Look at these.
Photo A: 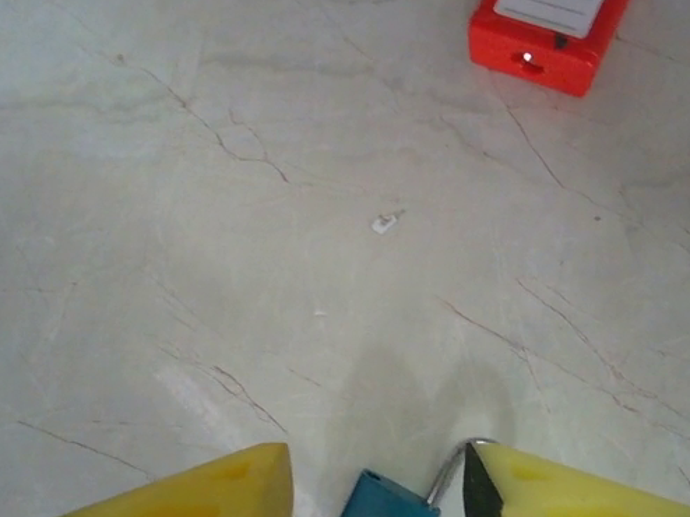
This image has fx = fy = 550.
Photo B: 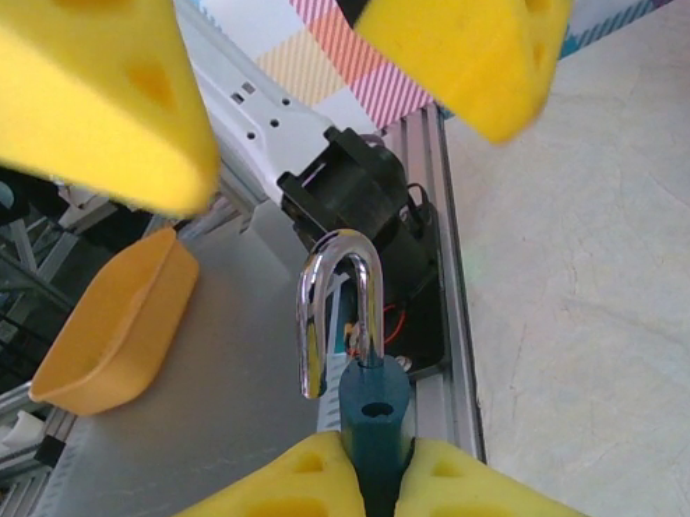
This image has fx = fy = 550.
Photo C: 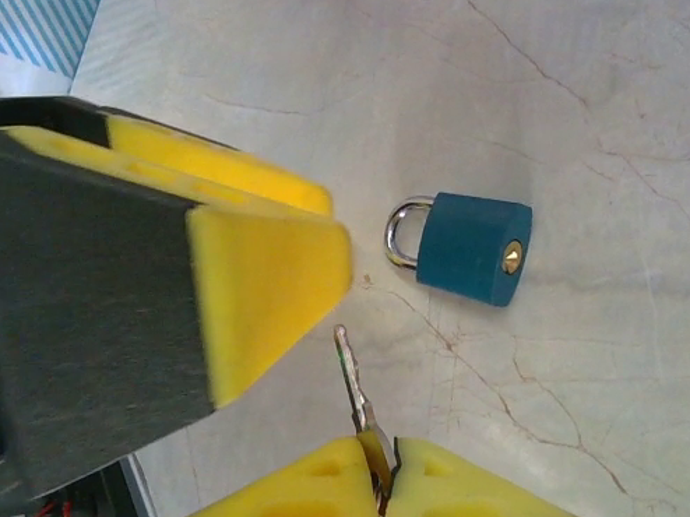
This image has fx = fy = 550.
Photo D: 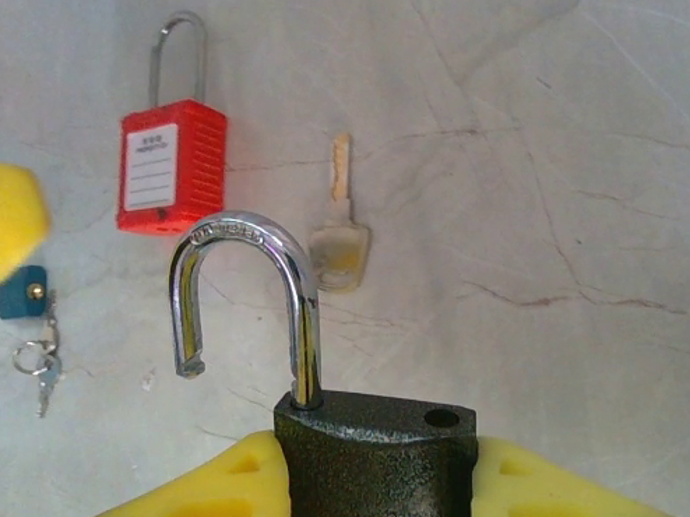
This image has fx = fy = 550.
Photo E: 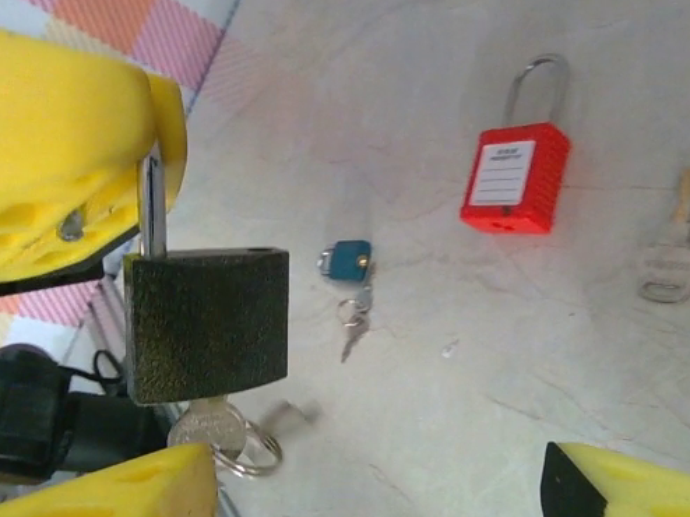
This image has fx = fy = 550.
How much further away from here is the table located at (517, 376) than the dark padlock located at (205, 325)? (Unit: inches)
4.8 in
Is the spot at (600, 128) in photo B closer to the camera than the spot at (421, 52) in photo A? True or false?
false
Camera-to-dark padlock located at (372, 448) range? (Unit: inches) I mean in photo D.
3.1 in
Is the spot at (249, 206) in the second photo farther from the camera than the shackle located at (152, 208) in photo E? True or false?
true
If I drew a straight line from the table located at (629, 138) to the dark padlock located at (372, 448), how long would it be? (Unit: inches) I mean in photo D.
4.3 in
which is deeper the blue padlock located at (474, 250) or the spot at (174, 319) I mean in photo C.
the blue padlock located at (474, 250)
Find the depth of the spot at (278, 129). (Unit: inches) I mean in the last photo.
18.6 in
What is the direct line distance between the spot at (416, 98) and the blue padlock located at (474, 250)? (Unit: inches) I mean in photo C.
2.4 in
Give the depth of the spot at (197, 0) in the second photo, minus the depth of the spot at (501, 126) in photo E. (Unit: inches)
13.8 in
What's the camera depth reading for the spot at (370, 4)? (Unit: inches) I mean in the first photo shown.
7.5 in
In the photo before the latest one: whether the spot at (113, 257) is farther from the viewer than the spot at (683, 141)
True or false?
true
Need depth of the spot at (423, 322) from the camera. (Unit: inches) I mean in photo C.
5.9 in
